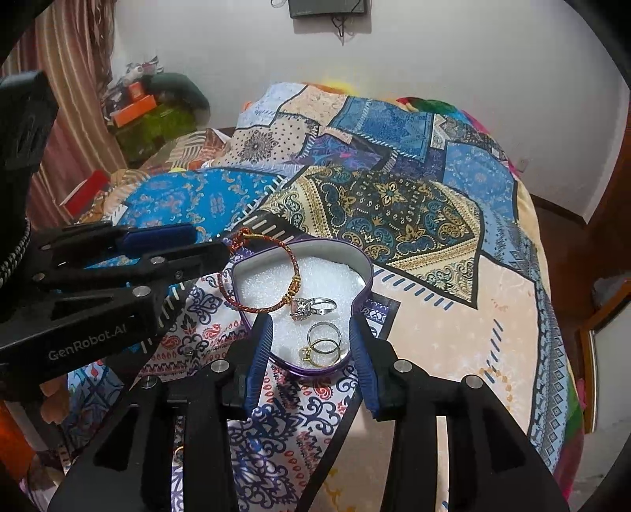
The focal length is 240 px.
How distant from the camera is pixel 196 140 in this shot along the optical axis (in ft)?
2.96

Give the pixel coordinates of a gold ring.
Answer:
[322, 351]

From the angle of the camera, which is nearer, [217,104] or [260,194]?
[260,194]

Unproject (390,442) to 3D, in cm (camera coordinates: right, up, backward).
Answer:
(5.3, -11.5, -11.6)

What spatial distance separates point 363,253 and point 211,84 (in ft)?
5.67

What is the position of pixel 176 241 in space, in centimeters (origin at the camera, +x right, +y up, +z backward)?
(-8.8, 1.3, -14.7)

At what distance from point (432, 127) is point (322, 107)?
12.00 inches

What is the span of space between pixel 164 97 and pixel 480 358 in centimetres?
178.8

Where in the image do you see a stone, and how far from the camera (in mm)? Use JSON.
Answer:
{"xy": [312, 305], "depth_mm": 161}

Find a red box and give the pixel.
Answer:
(85, 193)

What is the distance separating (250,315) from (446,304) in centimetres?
16.2

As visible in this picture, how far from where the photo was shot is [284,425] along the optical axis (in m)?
0.12

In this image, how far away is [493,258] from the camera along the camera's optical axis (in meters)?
0.22

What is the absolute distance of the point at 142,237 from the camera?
0.415ft

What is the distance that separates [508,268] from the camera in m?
0.21

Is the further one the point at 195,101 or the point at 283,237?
the point at 195,101

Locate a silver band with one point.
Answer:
(324,331)

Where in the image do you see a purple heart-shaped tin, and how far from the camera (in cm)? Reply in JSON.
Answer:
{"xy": [367, 268], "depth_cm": 17.2}

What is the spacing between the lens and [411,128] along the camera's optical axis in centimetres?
54.2

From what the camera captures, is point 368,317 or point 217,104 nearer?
point 368,317

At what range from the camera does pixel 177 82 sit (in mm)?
1066

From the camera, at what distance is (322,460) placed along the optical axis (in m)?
0.10

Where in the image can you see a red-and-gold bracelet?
(294, 256)
